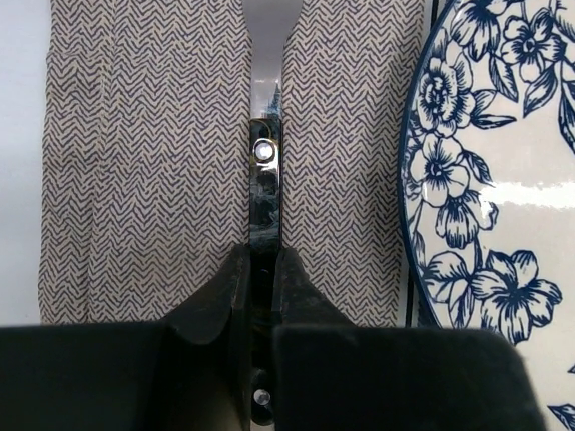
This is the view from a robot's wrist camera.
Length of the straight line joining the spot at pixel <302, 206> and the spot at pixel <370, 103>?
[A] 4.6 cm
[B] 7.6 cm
[A] 4.6 cm
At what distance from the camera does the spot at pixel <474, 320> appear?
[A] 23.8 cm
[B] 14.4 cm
[B] 14.4 cm
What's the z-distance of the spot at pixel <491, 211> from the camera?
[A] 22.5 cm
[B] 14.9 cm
[B] 14.9 cm
